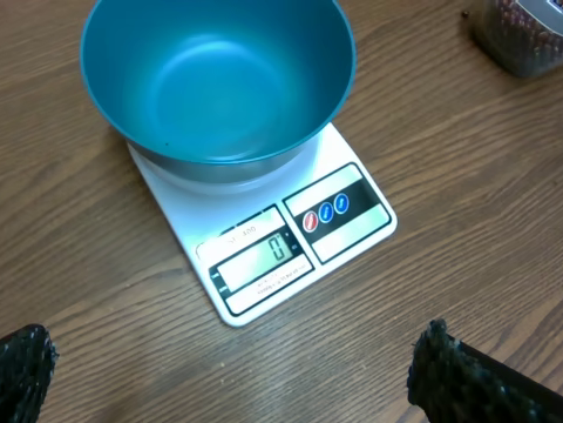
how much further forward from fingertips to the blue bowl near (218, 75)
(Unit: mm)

241 millimetres ahead.

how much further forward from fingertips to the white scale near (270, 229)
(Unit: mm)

171 millimetres ahead.

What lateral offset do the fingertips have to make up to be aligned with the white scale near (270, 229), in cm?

2.2 centimetres to the right, more or less.

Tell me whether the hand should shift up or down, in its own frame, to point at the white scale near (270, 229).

You'd move down.

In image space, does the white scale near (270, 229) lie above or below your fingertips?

The white scale near (270, 229) appears above the fingertips in the photo.

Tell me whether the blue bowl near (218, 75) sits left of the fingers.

Yes.

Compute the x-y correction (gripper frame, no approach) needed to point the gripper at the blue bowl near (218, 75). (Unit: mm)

Go 16 millimetres to the left and 37 millimetres up.

